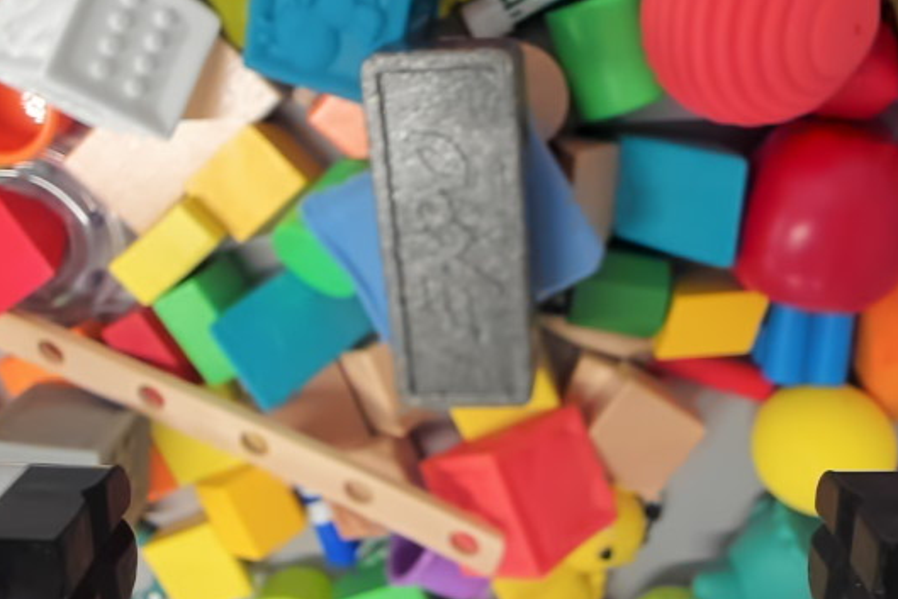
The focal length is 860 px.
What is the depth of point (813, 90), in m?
0.295
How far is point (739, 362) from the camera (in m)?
0.402
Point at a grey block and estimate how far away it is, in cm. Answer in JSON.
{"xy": [443, 106], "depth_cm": 27.6}
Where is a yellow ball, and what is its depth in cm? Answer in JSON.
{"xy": [810, 431], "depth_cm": 38.0}
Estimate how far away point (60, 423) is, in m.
0.373
